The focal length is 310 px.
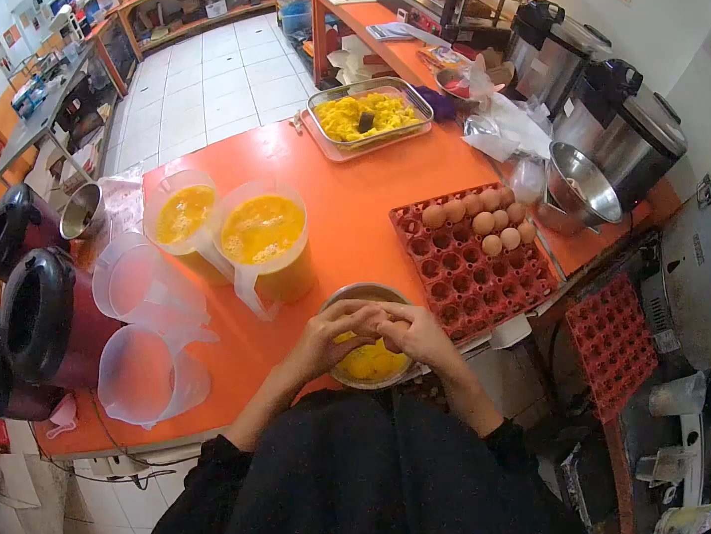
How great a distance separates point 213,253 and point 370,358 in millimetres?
307

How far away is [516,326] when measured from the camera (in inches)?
22.58

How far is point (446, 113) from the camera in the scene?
76.9cm

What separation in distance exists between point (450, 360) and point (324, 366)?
6.60 inches

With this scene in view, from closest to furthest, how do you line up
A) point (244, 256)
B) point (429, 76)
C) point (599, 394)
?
1. point (244, 256)
2. point (599, 394)
3. point (429, 76)

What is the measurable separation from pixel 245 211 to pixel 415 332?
29.1cm

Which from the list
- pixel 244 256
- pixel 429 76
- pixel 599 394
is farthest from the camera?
pixel 429 76

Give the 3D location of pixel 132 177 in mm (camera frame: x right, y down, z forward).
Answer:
(-612, -242, 649)

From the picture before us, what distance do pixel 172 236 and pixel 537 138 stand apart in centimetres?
90.2

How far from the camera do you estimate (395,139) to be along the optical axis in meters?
0.72

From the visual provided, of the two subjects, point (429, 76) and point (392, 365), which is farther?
point (429, 76)

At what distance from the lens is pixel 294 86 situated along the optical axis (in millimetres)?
2041

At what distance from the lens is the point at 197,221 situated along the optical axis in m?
0.42

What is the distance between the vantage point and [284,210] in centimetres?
42.8

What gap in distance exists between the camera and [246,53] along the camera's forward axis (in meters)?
2.32

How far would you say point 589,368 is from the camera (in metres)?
0.50

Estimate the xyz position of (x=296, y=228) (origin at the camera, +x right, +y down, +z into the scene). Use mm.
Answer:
(-83, -53, 421)

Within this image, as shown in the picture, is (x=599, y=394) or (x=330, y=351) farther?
(x=599, y=394)

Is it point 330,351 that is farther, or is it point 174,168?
point 174,168

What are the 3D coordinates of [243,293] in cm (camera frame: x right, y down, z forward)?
(-14.0, 3.4, 36.5)

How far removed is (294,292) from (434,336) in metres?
0.26

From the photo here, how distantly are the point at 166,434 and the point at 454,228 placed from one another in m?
0.72

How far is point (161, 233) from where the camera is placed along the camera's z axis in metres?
0.40
